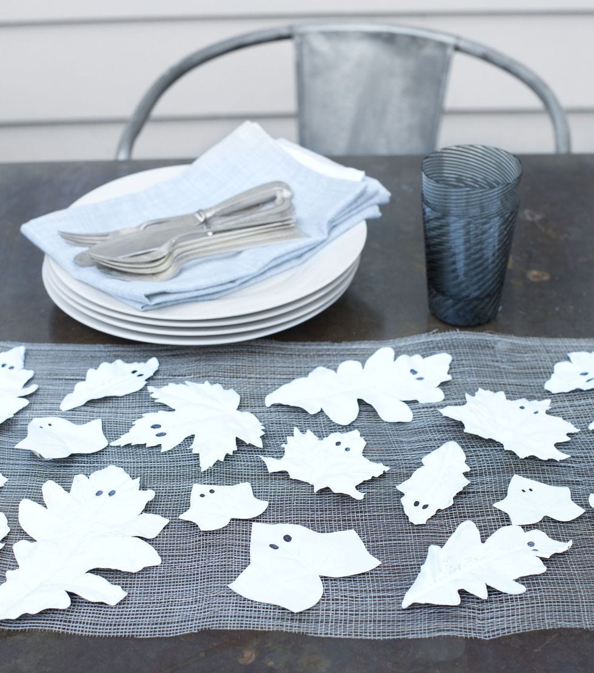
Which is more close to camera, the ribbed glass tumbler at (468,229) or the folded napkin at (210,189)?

the ribbed glass tumbler

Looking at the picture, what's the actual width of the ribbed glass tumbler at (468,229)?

roughly 70mm

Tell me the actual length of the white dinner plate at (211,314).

roughly 236mm

